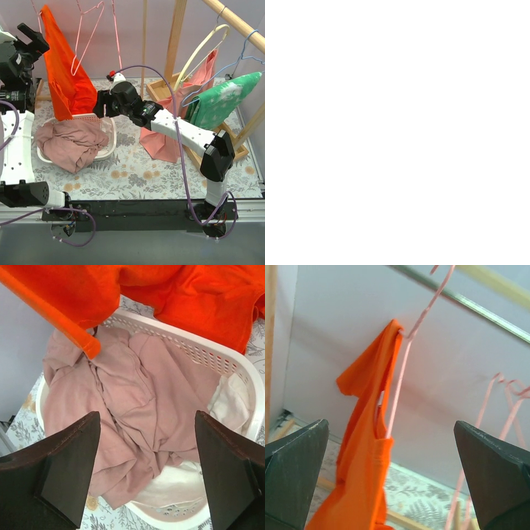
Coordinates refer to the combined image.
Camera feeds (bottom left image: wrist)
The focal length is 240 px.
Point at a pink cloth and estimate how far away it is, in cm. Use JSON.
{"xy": [137, 390], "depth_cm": 33.9}
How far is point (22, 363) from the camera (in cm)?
58.9
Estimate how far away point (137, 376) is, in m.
0.342
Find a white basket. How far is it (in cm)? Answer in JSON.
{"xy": [251, 384], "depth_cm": 28.2}
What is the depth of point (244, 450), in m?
0.085
